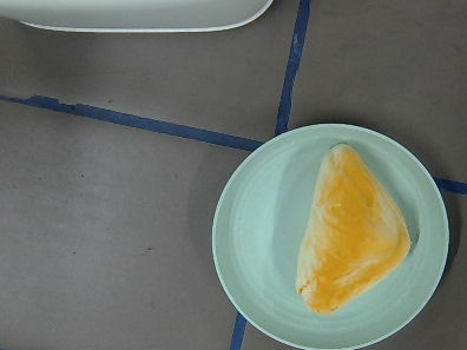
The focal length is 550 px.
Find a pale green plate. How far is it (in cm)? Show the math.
Pixel: (265, 200)
Endpoints: (212, 237), (447, 237)
Apparent size = 447 − 212 = 235 px
True size ≈ 19.5 cm
Distance = focal length × true size ÷ apparent size = 550 × 19.5 ÷ 235 = 45.6 cm
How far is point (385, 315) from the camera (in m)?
0.473
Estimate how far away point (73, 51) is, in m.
0.450
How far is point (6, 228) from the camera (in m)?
0.477
